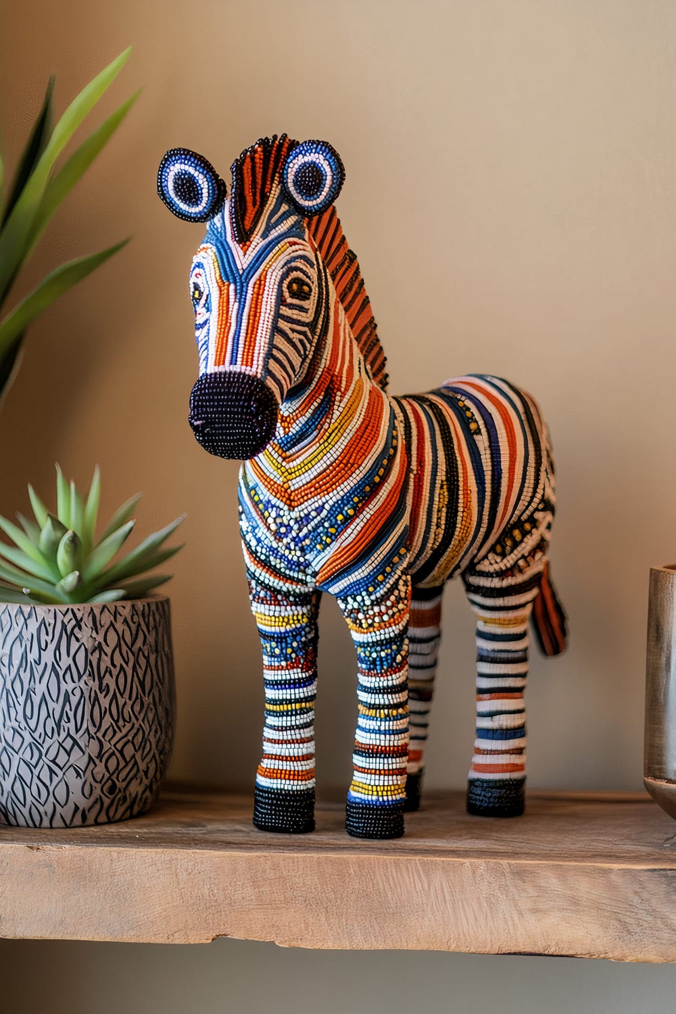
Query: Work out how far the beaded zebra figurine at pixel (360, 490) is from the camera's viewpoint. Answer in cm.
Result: 83.3 cm
